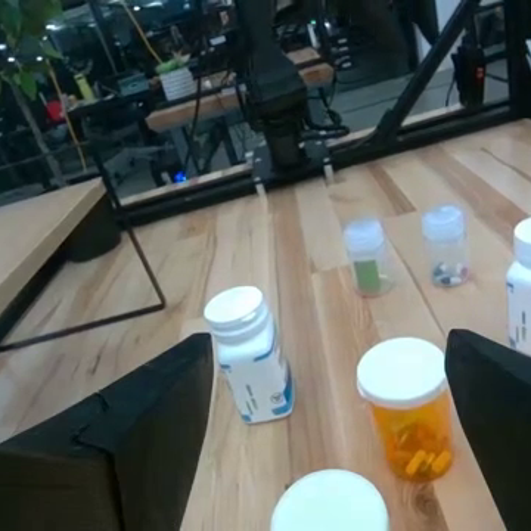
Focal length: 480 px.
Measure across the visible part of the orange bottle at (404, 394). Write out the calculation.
True size ~ 7.6 cm
Edges: (396, 340), (417, 480)
Size in the image = sqrt((417 - 396)**2 + (480 - 340)**2) = 142 px
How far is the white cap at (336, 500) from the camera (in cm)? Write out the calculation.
True size ~ 4.0 cm
Edges: (280, 500), (382, 500)
Size in the image = 382 - 280 = 102 px
Depth = focal length * true size / size in the image = 480 * 4.0 / 102 = 18.8 cm
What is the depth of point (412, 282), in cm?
41.8
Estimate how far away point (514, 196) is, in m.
0.503
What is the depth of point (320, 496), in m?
0.186
